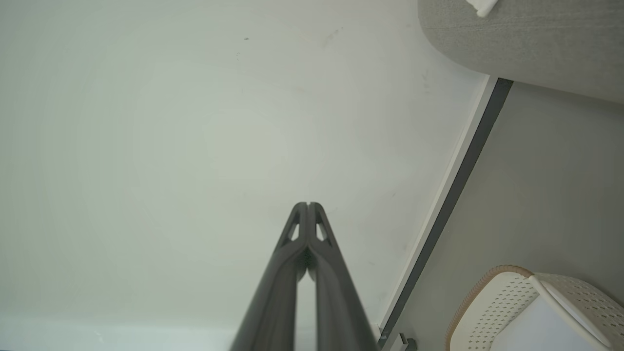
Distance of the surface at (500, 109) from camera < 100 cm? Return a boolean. True
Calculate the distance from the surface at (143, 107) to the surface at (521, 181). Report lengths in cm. Approx. 85.3 cm
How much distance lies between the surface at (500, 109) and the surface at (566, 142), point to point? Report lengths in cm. Approx. 16.0 cm
